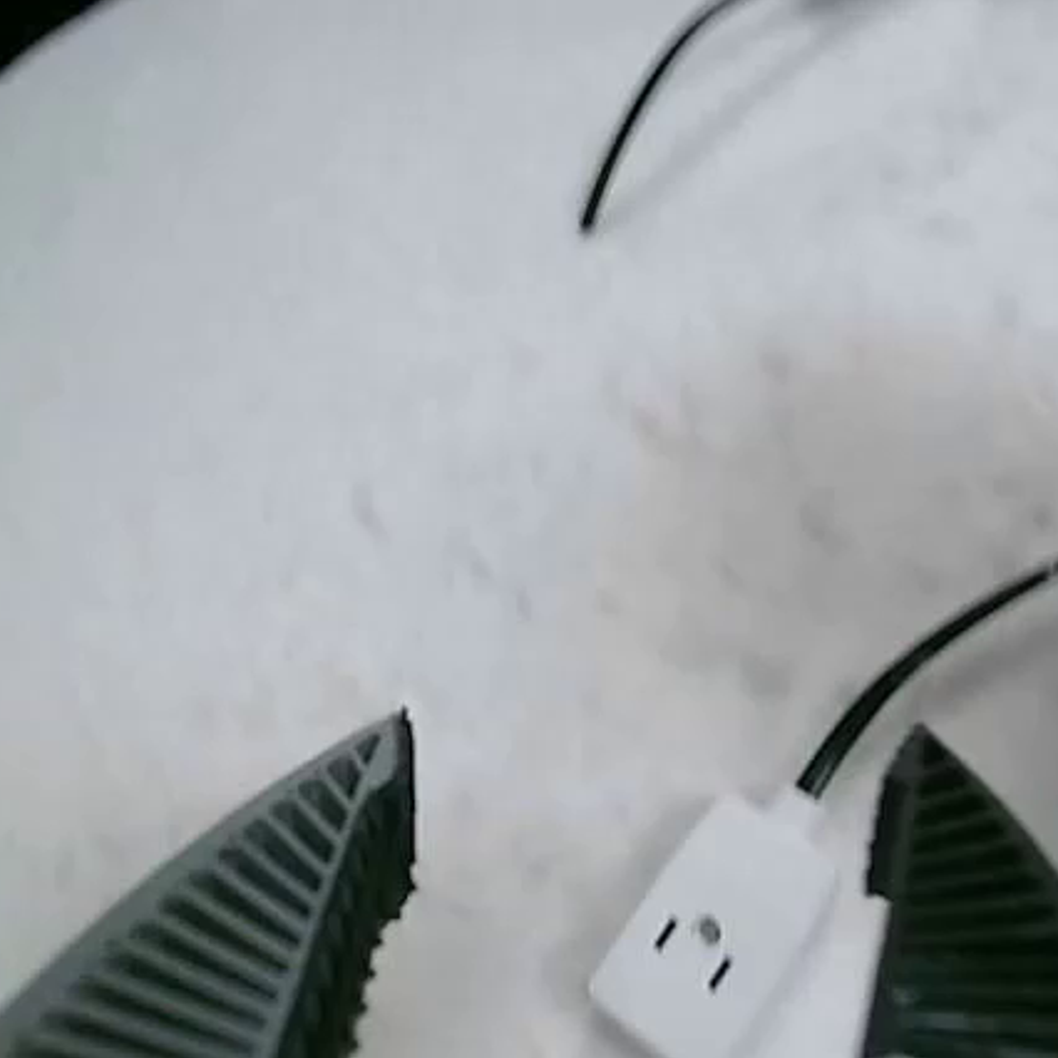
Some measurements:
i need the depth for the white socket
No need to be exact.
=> ~0.20 metres
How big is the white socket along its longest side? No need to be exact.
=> ~0.05 metres
